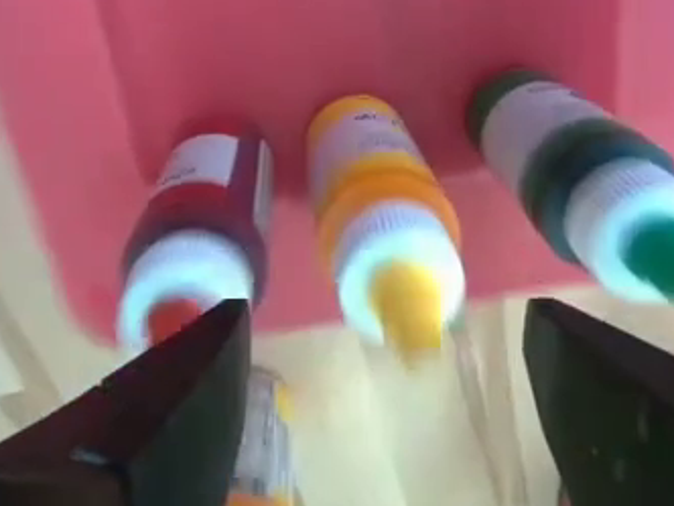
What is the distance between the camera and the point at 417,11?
0.683 ft

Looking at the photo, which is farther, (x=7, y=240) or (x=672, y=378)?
(x=7, y=240)

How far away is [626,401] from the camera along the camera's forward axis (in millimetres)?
82

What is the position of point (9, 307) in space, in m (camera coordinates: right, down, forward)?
(-0.121, 0.020, 0.245)

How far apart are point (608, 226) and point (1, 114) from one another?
0.186 m

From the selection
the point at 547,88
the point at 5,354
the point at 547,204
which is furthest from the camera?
the point at 5,354

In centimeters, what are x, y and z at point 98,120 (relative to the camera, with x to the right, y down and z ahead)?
(-7.9, -4.4, 21.7)

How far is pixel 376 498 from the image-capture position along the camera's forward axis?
30.3 cm

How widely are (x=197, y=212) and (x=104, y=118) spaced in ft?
0.276

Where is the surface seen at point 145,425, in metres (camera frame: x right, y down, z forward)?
(-0.019, 0.017, 0.065)

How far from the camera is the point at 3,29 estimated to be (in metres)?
0.201

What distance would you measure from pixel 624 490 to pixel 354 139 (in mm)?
118

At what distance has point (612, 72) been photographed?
0.724 feet

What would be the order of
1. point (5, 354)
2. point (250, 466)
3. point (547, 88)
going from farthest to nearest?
point (5, 354) > point (250, 466) > point (547, 88)

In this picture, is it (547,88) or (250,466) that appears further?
(250,466)

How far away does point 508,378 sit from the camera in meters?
0.277

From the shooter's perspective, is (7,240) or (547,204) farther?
(7,240)

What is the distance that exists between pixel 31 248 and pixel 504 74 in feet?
0.575

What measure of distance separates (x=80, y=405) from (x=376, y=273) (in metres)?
0.078

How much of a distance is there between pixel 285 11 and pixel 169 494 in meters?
0.170

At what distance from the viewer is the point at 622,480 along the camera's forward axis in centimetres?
8.4

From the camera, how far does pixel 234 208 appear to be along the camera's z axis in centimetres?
15.9

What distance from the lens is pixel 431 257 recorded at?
13.7 centimetres
